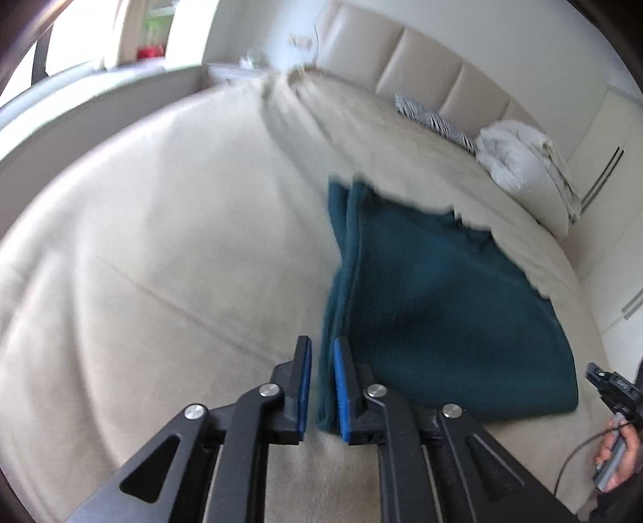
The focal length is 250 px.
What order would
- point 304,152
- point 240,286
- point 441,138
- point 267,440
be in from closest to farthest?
point 267,440 < point 240,286 < point 304,152 < point 441,138

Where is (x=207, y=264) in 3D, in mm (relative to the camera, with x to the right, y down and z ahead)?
(-80, 1, 163)

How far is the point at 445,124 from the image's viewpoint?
3.932ft

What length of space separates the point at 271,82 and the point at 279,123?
1.506ft

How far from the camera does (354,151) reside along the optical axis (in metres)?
0.402

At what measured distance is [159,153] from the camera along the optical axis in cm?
23.0

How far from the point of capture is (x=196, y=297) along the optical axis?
145 millimetres

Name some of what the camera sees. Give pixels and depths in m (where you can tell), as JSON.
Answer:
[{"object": "padded beige headboard", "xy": [421, 60]}, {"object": "teal knit garment", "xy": [434, 297], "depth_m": 0.197}, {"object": "cream bed", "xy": [159, 262], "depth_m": 0.150}, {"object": "striped cushion", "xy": [434, 120], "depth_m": 1.191}]

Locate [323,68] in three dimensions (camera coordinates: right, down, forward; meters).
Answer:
(0.017, -1.367, 1.362)

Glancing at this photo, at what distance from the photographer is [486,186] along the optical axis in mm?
785

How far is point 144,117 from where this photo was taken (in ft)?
3.235

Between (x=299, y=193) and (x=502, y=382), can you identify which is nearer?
(x=502, y=382)

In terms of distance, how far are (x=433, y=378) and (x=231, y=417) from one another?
14.8 centimetres

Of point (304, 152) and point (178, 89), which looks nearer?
point (304, 152)

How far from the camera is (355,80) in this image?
135.6 centimetres

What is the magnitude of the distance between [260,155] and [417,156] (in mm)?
460

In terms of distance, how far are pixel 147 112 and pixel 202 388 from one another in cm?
160.1

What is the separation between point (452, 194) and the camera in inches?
18.64
